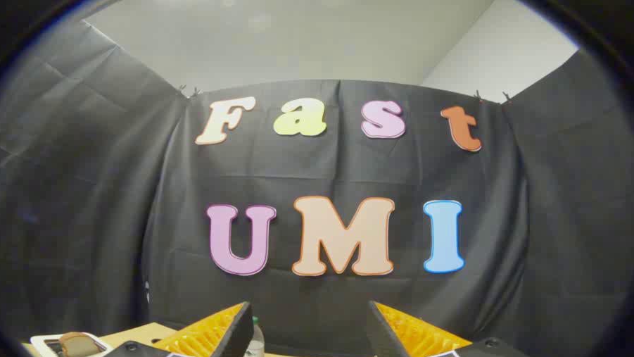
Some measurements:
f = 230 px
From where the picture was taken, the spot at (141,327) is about 47.8 centimeters away.
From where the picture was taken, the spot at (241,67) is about 215.3 centimeters away.
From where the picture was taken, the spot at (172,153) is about 96.0 centimeters away.
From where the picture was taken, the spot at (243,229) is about 80.4 centimeters away.
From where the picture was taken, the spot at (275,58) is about 211.5 centimeters away.
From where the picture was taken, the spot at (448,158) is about 84.6 centimeters away.
